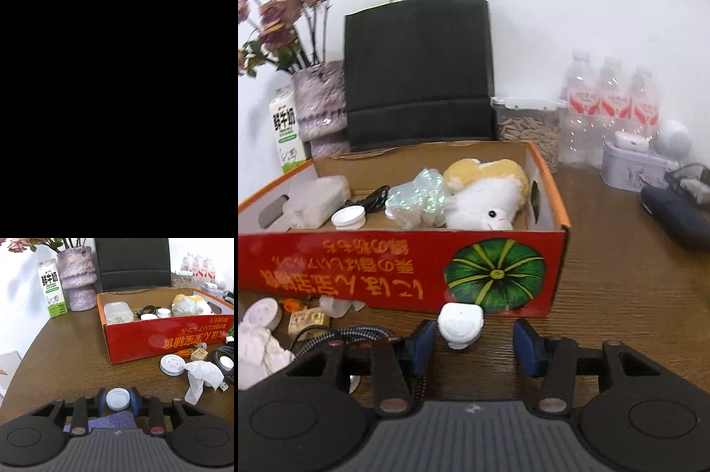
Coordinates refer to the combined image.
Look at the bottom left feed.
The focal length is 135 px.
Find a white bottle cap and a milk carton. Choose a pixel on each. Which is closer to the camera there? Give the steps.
White bottle cap: pixel (118, 401), depth ≈ 14.5 cm
Milk carton: pixel (52, 288), depth ≈ 40.0 cm
Compare the depths: 14.5 < 40.0
Answer: white bottle cap
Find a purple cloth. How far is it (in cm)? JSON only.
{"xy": [112, 420], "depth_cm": 13.9}
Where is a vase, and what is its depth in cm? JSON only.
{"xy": [78, 279], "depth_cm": 37.5}
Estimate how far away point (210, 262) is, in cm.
41.1
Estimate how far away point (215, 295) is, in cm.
43.2
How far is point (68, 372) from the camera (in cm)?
21.8
